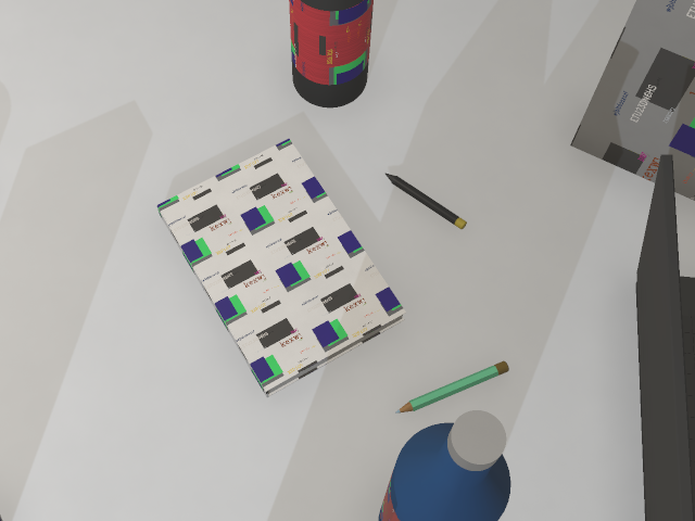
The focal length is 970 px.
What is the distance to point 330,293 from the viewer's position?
2.845 feet

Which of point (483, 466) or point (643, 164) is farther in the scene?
point (643, 164)

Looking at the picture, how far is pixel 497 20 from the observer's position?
1018mm

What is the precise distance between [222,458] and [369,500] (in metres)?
0.130

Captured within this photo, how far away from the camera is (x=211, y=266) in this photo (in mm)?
875

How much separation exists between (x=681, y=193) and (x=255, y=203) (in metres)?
0.404

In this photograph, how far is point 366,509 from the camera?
810 mm

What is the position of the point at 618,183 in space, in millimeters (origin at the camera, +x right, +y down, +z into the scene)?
(259, -73, 942)

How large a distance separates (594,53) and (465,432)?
0.592 m

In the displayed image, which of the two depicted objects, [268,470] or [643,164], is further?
[643,164]

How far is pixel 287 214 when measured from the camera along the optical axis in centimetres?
89.8

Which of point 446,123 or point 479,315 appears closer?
point 479,315

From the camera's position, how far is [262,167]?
0.918 m

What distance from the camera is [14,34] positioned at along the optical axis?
0.997 meters

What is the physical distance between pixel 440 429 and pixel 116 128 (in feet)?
1.621

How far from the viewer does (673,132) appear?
2.849ft

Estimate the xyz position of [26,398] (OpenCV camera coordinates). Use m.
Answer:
(-0.280, 0.121, 0.840)
